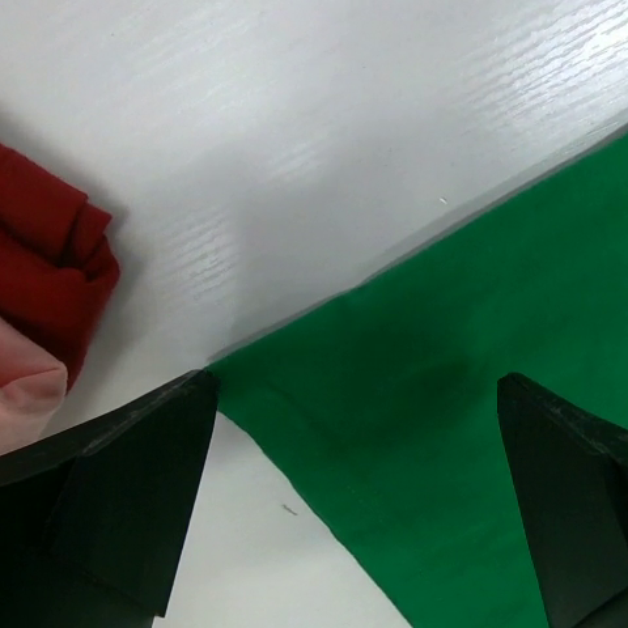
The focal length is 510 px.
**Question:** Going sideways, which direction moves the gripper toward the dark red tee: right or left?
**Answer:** Left.

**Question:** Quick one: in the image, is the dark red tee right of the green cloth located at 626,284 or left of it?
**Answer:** Left.

